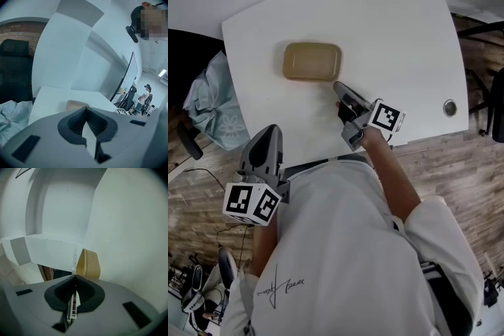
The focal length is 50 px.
### So how much further back is pixel x=78, y=208 than pixel x=112, y=212, then?
About 13.2 inches

### Need the farther of pixel x=109, y=262 and pixel x=53, y=259 from the camera.
Pixel x=53, y=259

### Work out how far pixel x=59, y=233 is from the camera's viewpoint.
About 21.3 inches

### How far from the camera would you say pixel x=44, y=211 is?
About 15.0 inches

### Estimate the distance between the camera and pixel x=54, y=256.
About 19.0 inches

